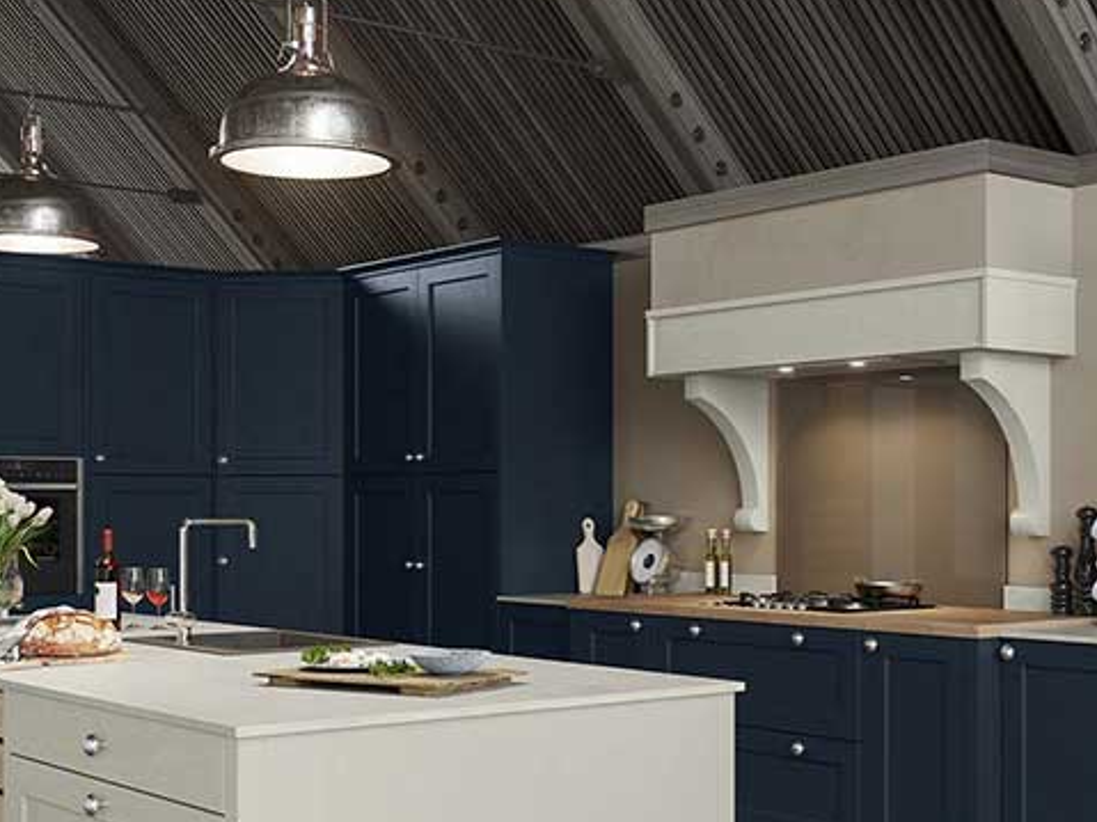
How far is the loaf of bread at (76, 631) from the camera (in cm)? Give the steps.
Endpoints: (21, 638), (121, 638)
Real span: about 24.2 cm
Span in pixels = 121 - 21 = 100 px
Focal length: about 1820 px
Depth = focal length * real span / span in pixels = 1820 * 24.2 / 100 = 440.4 cm
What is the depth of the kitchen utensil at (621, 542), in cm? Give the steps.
Endpoints: (627, 501), (611, 596)
Real span: about 40.1 cm
Span in pixels = sqrt((627 - 611)^2 + (596 - 501)^2) = 96 px
Depth = focal length * real span / span in pixels = 1820 * 40.1 / 96 = 760.2 cm
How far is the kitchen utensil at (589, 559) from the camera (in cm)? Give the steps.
Endpoints: (596, 519), (580, 594)
Real span: about 31.9 cm
Span in pixels = sqrt((596 - 580)^2 + (594 - 519)^2) = 77 px
Depth = focal length * real span / span in pixels = 1820 * 31.9 / 77 = 754.0 cm
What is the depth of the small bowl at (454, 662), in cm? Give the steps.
Endpoints: (410, 658), (490, 660)
Real span: about 16.8 cm
Span in pixels = sqrt((490 - 410)^2 + (660 - 658)^2) = 80 px
Depth = focal length * real span / span in pixels = 1820 * 16.8 / 80 = 382.2 cm
